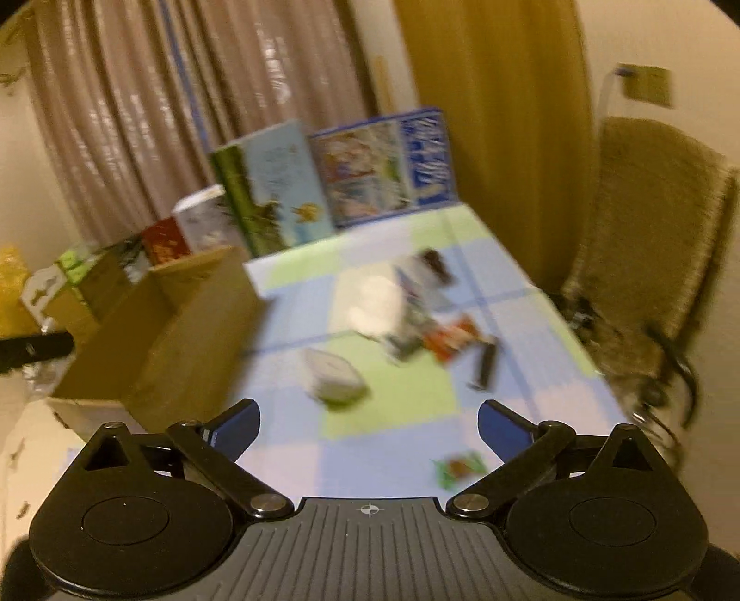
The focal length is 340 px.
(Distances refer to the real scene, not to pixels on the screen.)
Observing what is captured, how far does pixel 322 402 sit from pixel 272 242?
18.26 inches

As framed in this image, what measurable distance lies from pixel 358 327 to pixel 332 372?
11.7 cm

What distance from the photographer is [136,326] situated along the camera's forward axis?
1.685 feet

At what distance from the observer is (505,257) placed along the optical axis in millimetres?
534

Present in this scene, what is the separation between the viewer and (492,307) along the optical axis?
17.82 inches

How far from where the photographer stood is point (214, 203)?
66.2 cm

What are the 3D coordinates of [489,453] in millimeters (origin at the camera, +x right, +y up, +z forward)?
(112, -124, 293)

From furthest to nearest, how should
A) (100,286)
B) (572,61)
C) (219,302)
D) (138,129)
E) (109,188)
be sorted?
1. (109,188)
2. (138,129)
3. (100,286)
4. (572,61)
5. (219,302)

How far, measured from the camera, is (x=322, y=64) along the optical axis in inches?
48.42

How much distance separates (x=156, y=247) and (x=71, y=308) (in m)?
0.704

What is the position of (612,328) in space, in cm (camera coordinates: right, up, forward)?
(63.6, -2.1, 74.6)

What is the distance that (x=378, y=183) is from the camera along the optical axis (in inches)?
27.84

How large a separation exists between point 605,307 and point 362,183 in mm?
713

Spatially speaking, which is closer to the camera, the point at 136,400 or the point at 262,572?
the point at 262,572

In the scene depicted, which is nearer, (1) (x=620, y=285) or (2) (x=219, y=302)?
(2) (x=219, y=302)

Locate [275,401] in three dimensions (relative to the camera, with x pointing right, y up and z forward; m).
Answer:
(-0.117, -0.101, 0.415)

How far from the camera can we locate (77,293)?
960mm

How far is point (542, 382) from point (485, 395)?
6.6cm

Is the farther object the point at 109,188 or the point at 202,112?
the point at 109,188

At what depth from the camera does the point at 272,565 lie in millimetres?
41

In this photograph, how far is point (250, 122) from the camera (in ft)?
4.353

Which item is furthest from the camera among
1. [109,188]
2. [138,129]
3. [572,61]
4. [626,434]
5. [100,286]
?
[109,188]

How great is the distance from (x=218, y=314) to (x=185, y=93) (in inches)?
55.12
